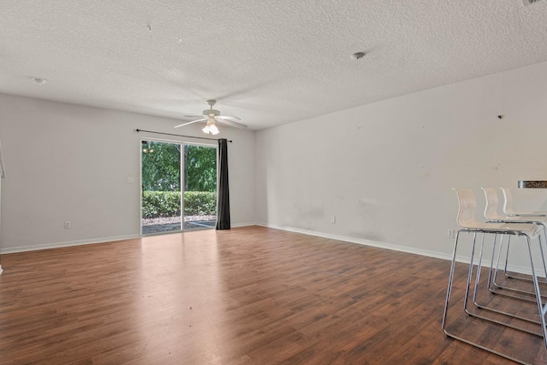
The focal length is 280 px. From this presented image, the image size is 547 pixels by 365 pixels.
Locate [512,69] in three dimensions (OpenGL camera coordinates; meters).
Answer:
(3.01, 1.42, -3.60)

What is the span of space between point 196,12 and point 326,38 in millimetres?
1262

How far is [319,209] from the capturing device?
5991 mm

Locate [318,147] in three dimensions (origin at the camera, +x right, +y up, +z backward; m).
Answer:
(0.95, 0.73, -6.03)

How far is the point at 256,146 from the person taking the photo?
770 centimetres

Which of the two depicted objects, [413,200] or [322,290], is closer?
[322,290]

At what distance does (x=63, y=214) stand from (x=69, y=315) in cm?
342

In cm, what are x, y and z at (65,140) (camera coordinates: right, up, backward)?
(-371, 75, -508)

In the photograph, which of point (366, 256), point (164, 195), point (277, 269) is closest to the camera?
point (277, 269)

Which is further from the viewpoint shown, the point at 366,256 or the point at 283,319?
the point at 366,256

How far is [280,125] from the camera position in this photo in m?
6.95

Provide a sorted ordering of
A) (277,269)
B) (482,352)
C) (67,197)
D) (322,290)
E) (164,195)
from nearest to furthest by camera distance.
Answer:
(482,352), (322,290), (277,269), (67,197), (164,195)

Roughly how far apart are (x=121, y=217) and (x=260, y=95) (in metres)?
3.65

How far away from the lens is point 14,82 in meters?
4.02

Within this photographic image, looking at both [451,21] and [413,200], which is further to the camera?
[413,200]

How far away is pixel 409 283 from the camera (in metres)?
3.09

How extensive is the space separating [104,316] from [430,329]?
8.38 ft

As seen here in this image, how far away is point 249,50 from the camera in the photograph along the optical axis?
3.10m

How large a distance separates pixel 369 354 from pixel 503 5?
2.88 metres

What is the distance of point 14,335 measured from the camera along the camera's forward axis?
201 cm

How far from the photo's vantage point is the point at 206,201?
22.8 ft

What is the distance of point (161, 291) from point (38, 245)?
3.42m

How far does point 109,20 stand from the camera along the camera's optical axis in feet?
8.24
